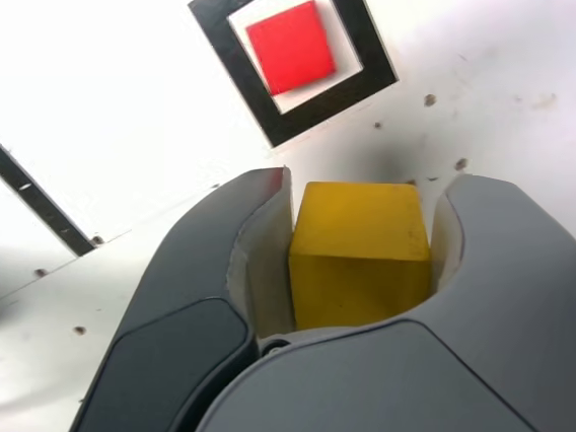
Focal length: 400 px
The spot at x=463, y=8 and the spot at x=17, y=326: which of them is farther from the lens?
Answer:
The spot at x=17, y=326, by depth.
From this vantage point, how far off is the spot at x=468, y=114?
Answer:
Approximately 10.7 in.
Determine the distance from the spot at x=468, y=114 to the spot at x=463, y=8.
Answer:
It's about 2.7 in.
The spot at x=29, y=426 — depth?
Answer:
It's about 17.1 in away.
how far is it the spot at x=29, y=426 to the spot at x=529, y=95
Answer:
roughly 22.4 in
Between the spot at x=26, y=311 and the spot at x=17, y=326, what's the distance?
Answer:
roughly 0.9 in
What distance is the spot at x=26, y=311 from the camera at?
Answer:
Around 14.1 in.
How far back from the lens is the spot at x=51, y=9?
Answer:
Somewhere near 9.6 in.
